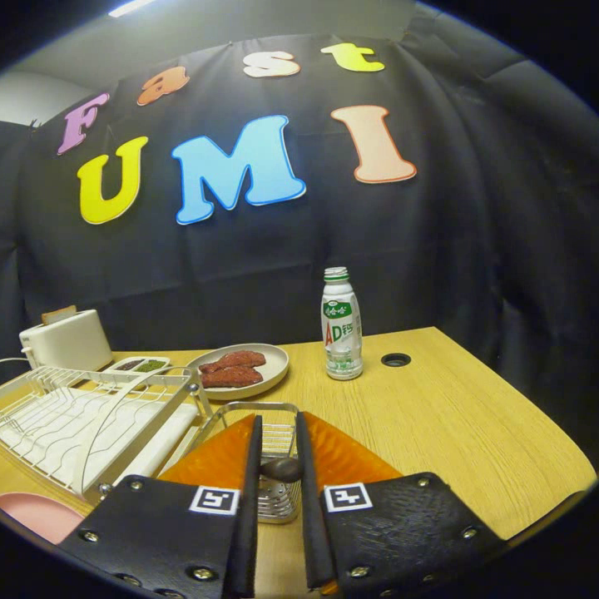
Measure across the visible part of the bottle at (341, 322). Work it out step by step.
Physical size ≈ 6.0 cm
Endpoints: (321, 324), (361, 322)
Size in pixels = √((361 - 321)² + (324 - 322)²) = 40 px
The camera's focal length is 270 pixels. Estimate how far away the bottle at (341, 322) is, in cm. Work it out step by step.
Distance = focal length × physical size / size in pixels = 270 × 6.0 / 40 = 40.5 cm
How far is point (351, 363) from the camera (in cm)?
40.1
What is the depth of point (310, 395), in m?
0.383
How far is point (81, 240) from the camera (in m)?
0.683
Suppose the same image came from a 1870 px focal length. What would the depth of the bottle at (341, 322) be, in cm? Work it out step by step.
Distance = focal length × physical size / size in pixels = 1870 × 6.0 / 40 = 280.5 cm
